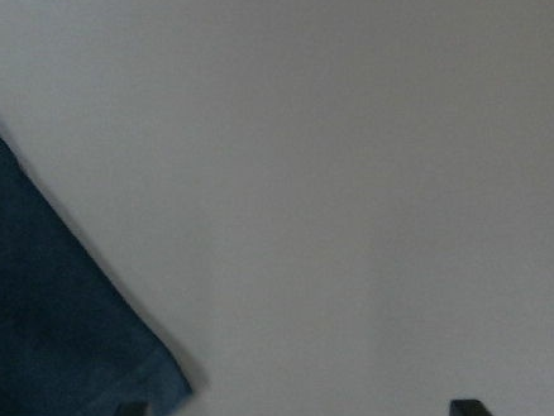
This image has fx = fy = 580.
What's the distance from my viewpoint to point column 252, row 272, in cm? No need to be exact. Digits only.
26
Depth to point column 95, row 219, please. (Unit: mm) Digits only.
273
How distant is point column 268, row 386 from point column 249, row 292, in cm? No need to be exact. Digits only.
4
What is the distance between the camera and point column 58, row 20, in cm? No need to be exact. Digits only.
31
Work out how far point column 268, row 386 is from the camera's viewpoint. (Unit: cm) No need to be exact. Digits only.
25
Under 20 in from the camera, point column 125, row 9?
yes
